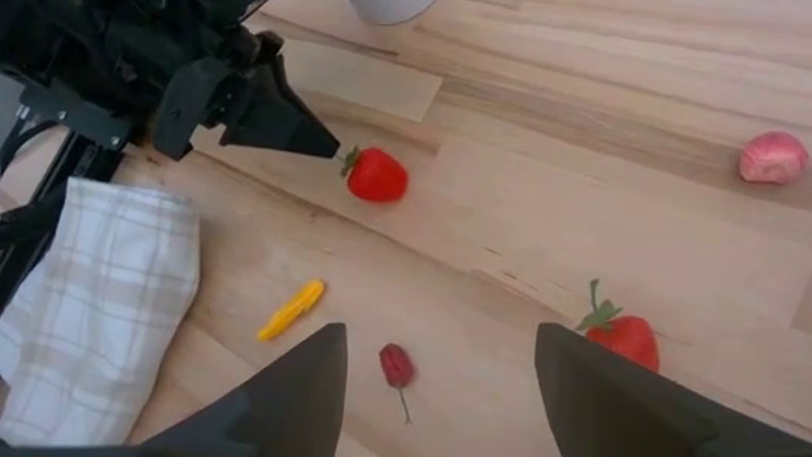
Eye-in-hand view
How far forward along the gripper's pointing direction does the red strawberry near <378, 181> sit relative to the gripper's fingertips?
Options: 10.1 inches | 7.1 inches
10.1 inches

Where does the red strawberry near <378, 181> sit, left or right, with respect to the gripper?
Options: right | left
left

